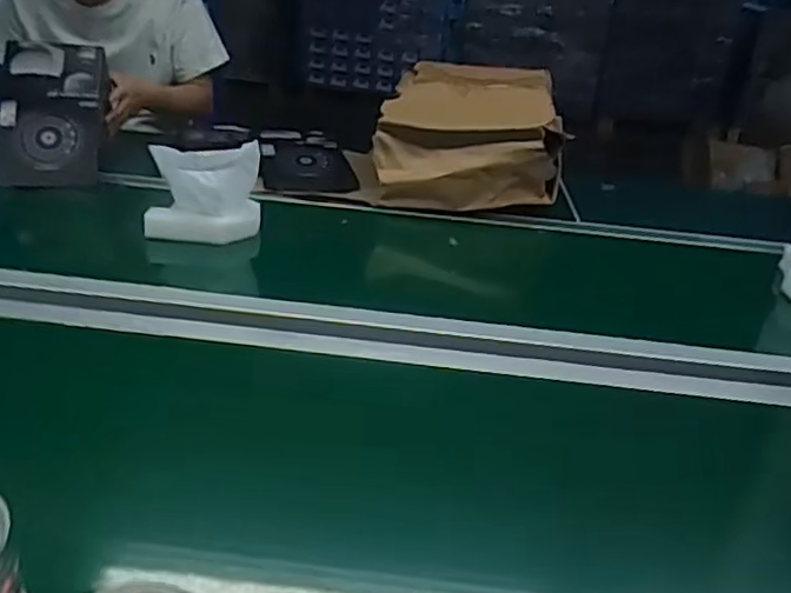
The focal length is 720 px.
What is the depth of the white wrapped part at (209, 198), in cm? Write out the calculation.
Endpoints: (143, 214), (261, 214)
True size ≈ 18.7 cm
Size in the image = 261 - 143 = 118 px
Distance = focal length * true size / size in the image = 720 * 18.7 / 118 = 114.1 cm
